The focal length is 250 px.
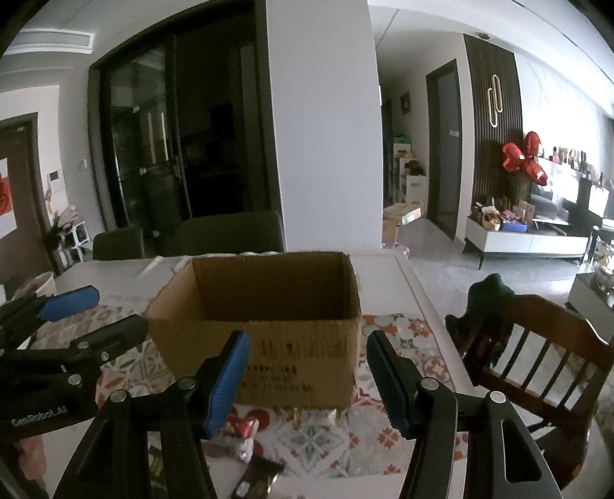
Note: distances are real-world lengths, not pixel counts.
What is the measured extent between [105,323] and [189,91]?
156.2 cm

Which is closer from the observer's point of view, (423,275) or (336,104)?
(336,104)

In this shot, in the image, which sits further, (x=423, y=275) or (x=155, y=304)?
(x=423, y=275)

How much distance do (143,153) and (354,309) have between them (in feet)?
6.322

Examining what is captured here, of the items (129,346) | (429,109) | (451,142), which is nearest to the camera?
(129,346)

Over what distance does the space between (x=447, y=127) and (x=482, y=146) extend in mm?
842

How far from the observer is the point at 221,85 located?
4.328ft

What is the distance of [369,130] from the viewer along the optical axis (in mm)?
1236

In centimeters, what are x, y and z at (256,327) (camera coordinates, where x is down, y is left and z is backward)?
(6.8, 4.4, -20.6)

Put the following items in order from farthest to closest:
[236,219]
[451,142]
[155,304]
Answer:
[451,142] > [236,219] > [155,304]

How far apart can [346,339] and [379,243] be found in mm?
1369

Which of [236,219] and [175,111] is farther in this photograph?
[175,111]

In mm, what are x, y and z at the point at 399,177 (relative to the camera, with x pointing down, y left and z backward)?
(-1120, -1399, -3514)

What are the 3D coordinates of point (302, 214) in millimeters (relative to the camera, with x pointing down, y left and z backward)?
(-207, 25, -1461)

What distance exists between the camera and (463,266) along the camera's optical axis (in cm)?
198.9

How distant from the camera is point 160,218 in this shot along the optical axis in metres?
1.673

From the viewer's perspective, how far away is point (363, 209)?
1422 millimetres

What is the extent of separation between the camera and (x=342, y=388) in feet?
0.780

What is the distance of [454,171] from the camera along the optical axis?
245.0 centimetres

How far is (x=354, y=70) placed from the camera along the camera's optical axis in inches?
43.10

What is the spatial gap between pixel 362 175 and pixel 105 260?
4.512 feet

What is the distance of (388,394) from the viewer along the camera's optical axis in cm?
8.1

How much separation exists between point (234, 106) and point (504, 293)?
1.675 meters
